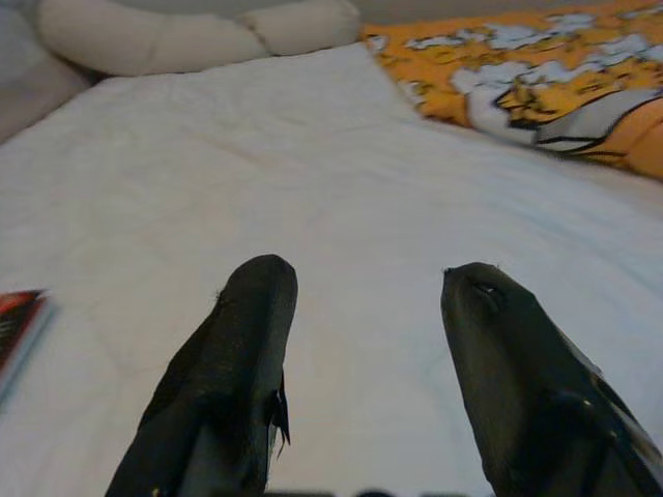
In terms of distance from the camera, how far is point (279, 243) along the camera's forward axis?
0.43m

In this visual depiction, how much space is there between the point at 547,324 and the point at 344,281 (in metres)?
0.31

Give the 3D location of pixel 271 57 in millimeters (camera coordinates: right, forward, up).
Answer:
(-157, 1027, 476)

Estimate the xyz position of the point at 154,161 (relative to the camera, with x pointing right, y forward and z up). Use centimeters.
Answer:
(-27.3, 63.3, 13.7)

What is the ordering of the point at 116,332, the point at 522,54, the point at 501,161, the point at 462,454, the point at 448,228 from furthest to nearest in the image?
the point at 522,54 → the point at 501,161 → the point at 448,228 → the point at 116,332 → the point at 462,454

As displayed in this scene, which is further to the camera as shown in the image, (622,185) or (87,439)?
(622,185)

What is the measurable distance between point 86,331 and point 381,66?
0.75 m

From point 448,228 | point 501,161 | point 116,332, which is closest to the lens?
point 116,332

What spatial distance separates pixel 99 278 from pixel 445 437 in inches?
13.89

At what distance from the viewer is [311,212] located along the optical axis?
47.2cm

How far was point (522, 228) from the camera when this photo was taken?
0.41m

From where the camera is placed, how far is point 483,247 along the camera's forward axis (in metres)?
0.39

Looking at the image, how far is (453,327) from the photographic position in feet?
0.32

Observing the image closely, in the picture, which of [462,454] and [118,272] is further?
[118,272]

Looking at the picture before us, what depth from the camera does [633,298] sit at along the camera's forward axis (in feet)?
1.08

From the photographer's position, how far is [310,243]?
0.43 meters

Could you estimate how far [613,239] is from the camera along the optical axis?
15.09 inches

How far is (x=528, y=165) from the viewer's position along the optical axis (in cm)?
49.9

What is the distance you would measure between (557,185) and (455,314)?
432 millimetres

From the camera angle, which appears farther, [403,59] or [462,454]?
[403,59]

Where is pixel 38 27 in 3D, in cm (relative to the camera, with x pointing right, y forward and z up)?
(-68.9, 97.0, 52.1)

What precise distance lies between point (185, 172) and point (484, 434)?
0.59 metres

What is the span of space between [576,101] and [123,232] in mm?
553
